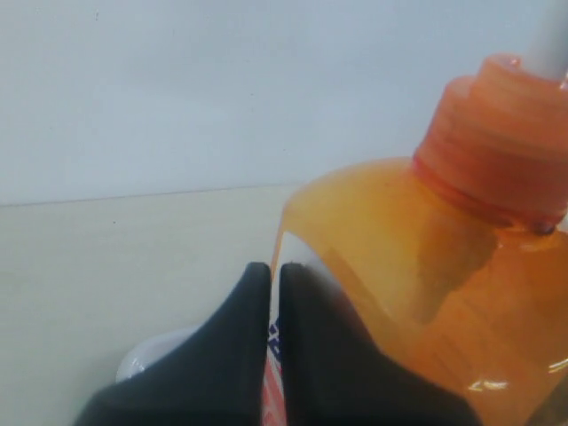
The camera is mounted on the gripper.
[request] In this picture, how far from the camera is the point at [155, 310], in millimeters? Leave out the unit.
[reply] 333
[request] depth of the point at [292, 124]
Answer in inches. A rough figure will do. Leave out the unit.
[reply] 18
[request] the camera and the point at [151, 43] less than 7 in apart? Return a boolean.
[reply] false
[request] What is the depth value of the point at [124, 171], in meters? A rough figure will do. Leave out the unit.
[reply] 0.41
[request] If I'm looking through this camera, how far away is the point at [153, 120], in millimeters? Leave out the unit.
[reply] 398
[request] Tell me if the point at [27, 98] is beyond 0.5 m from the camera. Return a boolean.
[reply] false
